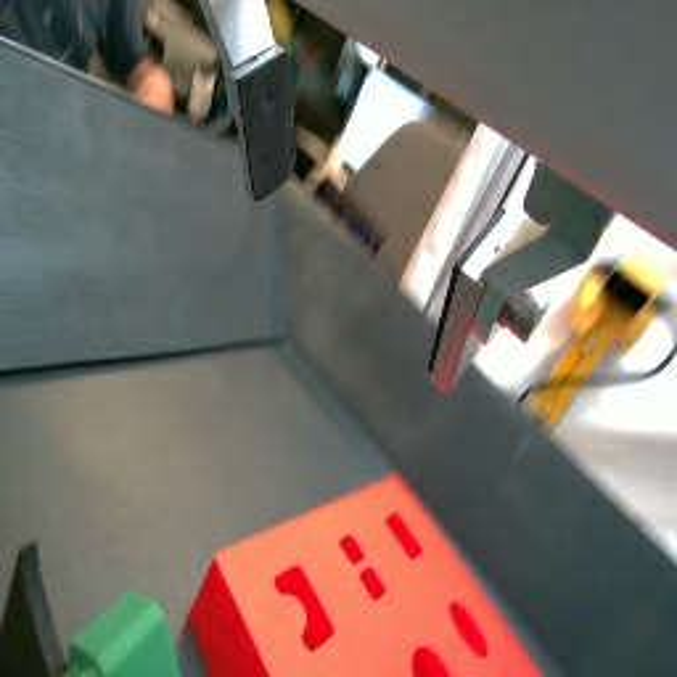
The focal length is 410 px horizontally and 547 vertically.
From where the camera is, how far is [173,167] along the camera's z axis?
474 mm

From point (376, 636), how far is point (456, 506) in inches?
10.04

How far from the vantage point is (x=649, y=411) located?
500 mm

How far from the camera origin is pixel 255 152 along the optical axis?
148 mm

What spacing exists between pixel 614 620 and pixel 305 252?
0.504 m

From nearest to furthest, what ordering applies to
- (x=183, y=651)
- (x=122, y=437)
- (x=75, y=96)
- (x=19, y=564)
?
(x=19, y=564) < (x=183, y=651) < (x=122, y=437) < (x=75, y=96)

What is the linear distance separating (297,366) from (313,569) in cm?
31.6

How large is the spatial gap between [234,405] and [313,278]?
216mm

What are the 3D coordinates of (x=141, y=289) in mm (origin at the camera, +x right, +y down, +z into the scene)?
(-195, -38, 423)

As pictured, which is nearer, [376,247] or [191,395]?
[191,395]

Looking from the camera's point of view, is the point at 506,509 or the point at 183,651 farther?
the point at 506,509

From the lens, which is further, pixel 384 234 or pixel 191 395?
pixel 384 234

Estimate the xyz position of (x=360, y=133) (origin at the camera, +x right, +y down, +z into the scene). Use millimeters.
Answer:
(207, -1060, 2835)

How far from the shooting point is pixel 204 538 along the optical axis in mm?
323

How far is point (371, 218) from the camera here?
3.751ft

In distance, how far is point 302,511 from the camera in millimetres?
403

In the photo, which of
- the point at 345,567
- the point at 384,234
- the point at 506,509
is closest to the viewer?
the point at 345,567

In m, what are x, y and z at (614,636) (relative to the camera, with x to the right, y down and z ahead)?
(0.301, 0.237, 0.433)

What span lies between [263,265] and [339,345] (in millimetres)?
139

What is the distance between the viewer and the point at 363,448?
540 millimetres

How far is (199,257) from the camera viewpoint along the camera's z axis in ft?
1.616

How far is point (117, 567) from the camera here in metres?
0.272

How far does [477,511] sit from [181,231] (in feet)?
1.413
